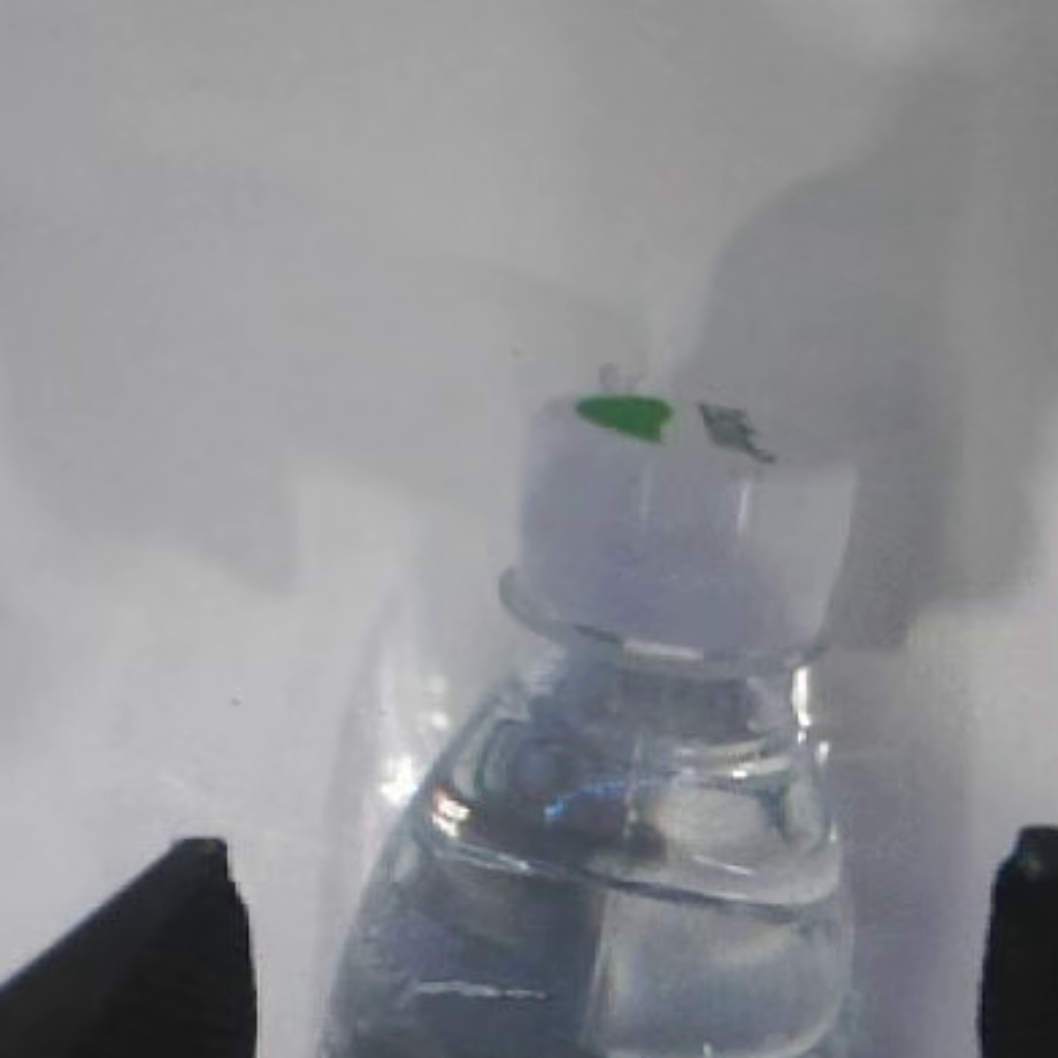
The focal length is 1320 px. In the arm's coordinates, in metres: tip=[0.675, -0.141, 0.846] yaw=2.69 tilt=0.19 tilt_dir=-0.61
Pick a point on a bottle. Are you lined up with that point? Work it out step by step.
Bottle: at (667, 934)
Going straight down, the gripper lands at: (662, 689)
Error right in the image ~ 0.002 m
Error up in the image ~ -0.026 m
Image right, in the arm's axes = (cos(yaw), sin(yaw)) = (cos(2.69), sin(2.69)) = (-0.900, 0.436)
Image up, in the arm's axes = (-sin(yaw), cos(yaw)) = (-0.436, -0.900)
Move = error right * image right + error up * image up = 0.002 * (-0.900, 0.436) + (-0.026) * (-0.436, -0.900) = (0.010, 0.024) m
Goal = tip + move = (0.675, -0.141) + (0.010, 0.024) = (0.685, -0.117) m
Distance to move = sqrt(0.010**2 + 0.024**2) = 0.026 m
Lined up (within 0.02 m)? 0.026 >= 0.02, so no
